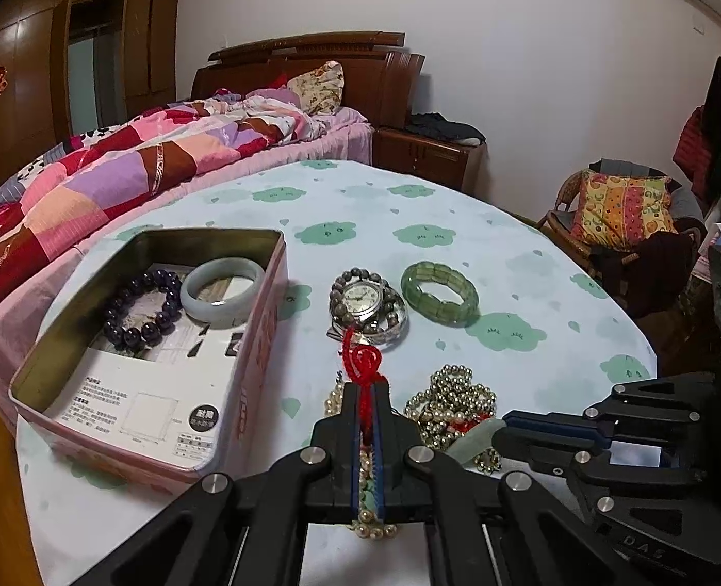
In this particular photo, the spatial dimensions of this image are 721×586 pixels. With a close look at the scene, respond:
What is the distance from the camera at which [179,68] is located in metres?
2.34

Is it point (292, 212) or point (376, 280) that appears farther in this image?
point (292, 212)

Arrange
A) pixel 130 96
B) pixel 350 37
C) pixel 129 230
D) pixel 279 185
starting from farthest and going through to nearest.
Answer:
1. pixel 130 96
2. pixel 350 37
3. pixel 279 185
4. pixel 129 230

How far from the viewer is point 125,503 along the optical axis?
10.4cm

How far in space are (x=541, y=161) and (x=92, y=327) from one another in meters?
2.01

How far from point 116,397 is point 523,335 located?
302 mm

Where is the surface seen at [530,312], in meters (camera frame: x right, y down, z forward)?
(0.151, 0.016, 0.252)

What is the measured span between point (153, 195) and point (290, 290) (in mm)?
794

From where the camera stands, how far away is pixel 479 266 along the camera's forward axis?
305mm

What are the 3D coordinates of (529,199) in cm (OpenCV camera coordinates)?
(102.8, -57.9, 168.3)

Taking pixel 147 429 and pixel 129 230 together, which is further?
pixel 129 230

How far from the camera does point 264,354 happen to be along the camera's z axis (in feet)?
0.62

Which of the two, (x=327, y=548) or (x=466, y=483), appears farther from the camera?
(x=327, y=548)

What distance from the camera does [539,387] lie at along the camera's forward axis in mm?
190

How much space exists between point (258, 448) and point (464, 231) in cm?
31.4

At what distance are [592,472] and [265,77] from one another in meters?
2.46

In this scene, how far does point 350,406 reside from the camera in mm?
102

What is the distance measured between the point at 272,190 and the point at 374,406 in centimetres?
37.5

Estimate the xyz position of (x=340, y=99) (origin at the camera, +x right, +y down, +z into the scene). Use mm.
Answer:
(-113, -1105, 1571)

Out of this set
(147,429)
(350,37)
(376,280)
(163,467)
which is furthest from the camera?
(350,37)

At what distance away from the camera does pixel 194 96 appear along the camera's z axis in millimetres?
2146

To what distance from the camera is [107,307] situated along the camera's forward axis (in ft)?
0.66

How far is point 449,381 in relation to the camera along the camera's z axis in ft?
0.63
